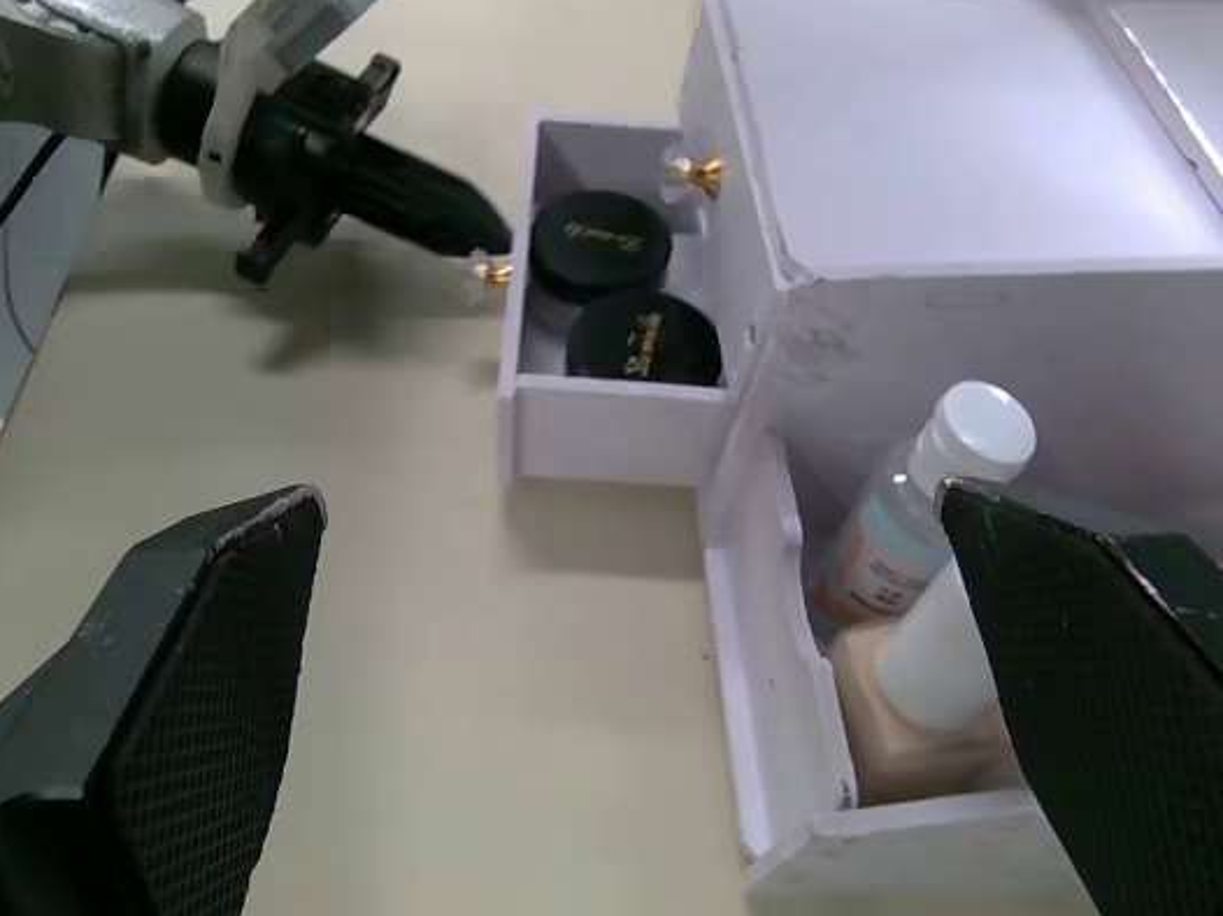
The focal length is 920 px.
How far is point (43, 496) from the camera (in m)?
0.299
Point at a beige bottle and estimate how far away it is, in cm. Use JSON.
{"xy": [917, 691], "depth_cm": 19.4}
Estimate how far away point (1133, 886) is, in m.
0.071
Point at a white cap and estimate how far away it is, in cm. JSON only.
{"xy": [980, 431], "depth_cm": 19.9}
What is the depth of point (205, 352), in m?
0.340
